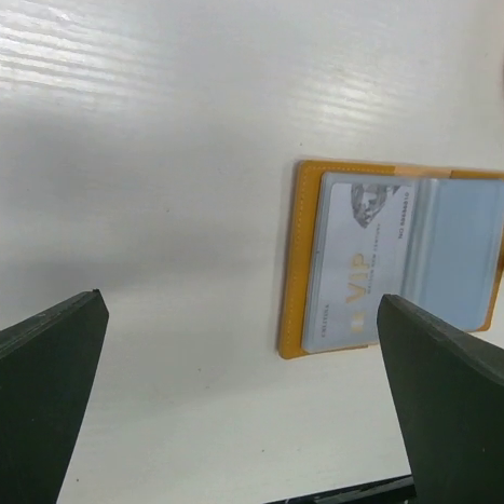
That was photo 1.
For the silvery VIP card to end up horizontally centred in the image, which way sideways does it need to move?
Left.
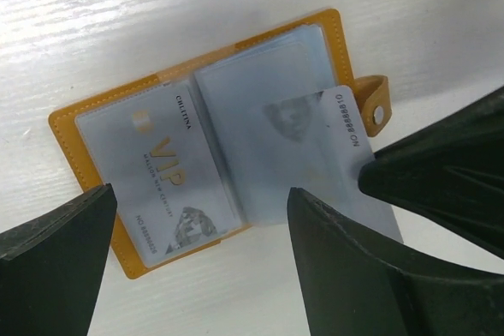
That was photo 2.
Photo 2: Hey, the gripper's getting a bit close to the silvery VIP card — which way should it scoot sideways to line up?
Left.
